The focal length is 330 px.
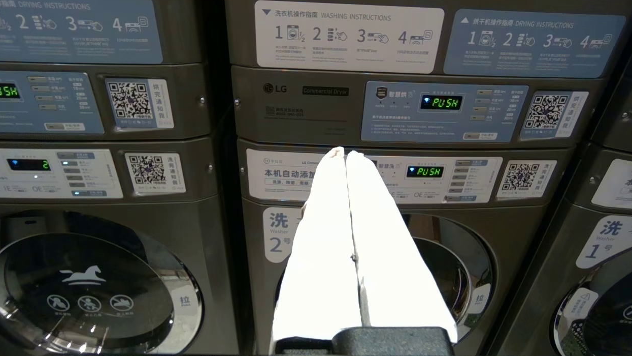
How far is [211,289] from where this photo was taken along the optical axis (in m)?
0.807

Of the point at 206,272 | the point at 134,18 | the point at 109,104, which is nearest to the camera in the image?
the point at 134,18

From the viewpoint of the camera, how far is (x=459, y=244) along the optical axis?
29.33 inches

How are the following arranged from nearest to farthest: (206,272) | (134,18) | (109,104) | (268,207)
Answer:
(134,18)
(109,104)
(268,207)
(206,272)

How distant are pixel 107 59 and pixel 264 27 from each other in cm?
25.4

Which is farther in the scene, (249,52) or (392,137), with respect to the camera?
(392,137)

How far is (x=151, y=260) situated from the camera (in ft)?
2.425

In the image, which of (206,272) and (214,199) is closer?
(214,199)

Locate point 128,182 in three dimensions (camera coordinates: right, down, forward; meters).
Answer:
(-0.358, 0.008, 0.631)

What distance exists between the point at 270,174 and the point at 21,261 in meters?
0.613

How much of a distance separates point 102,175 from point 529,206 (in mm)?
862

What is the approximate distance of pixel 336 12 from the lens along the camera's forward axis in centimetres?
49.9

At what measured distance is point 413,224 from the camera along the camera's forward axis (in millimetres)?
704

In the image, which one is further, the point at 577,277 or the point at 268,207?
the point at 577,277

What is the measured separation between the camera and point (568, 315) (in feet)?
2.732

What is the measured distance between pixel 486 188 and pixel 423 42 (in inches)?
12.70

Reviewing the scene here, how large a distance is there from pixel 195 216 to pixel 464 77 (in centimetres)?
57.2

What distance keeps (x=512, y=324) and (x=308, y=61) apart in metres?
0.897

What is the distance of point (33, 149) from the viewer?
584 mm

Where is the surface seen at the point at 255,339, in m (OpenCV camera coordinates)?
(-0.173, 0.461, 0.938)

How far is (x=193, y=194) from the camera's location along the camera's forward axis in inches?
26.08

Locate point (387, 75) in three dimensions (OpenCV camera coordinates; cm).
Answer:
(11.5, -16.6, 54.2)

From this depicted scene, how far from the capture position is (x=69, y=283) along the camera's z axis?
30.24 inches
